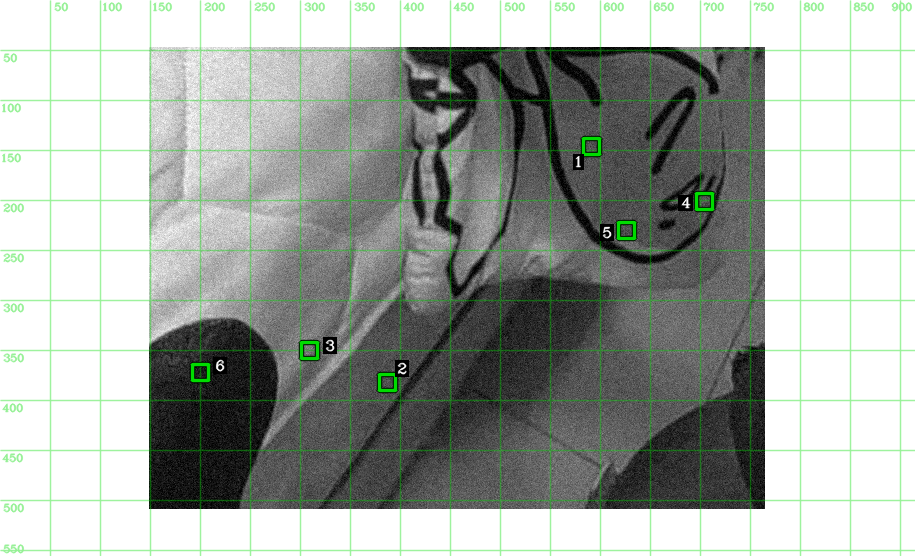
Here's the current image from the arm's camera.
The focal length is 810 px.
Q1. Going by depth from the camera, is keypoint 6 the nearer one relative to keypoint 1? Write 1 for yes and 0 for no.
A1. 1

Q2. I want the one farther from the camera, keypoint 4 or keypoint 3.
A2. keypoint 4

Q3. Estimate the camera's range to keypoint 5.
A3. 45.3 centimeters

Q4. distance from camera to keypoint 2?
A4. 50.4 centimeters

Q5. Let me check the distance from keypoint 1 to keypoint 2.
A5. 19.5 centimeters

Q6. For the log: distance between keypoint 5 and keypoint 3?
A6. 19.8 centimeters

